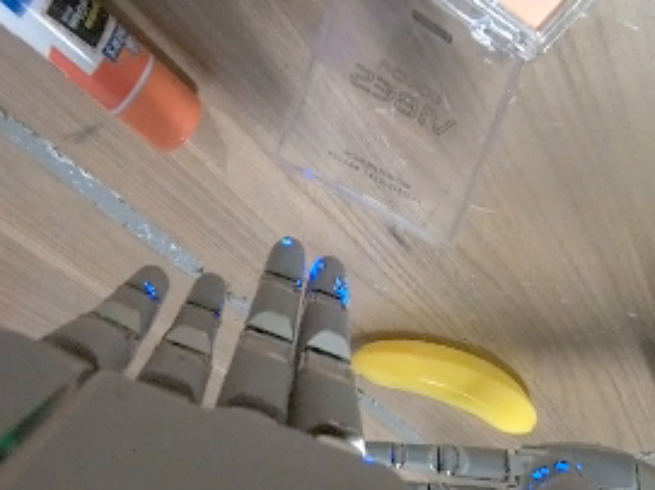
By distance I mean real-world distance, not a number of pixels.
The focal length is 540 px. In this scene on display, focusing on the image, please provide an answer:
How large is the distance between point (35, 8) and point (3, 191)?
6.28 inches

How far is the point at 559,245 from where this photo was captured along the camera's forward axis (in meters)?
0.284

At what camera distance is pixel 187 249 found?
32.9 centimetres

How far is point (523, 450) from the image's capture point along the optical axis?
328 millimetres

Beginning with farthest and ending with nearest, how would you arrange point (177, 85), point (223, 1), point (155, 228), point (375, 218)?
point (155, 228), point (375, 218), point (177, 85), point (223, 1)

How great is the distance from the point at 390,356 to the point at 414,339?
0.023 m

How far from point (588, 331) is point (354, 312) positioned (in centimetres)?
14.6

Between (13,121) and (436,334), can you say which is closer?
(13,121)

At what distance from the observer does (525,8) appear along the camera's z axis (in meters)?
0.188

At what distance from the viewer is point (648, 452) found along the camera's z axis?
48.7 cm

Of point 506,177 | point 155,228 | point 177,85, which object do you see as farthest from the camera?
point 155,228

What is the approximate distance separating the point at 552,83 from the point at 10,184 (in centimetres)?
28.1

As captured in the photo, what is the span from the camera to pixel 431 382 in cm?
36.9

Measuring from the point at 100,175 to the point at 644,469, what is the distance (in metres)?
0.327

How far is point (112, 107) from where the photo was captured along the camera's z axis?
209mm

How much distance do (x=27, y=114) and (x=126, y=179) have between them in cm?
5.4

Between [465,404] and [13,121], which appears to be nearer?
[13,121]

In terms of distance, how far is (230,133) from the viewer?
0.251 m

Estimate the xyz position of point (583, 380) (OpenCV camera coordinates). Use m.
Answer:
(0.184, 0.091, 0.396)

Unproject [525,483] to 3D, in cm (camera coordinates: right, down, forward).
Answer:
(11.4, 12.9, 31.2)

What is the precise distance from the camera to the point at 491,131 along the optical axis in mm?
231

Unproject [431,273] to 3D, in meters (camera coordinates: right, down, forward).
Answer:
(0.059, 0.016, 0.317)

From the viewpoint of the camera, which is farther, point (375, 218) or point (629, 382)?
point (629, 382)
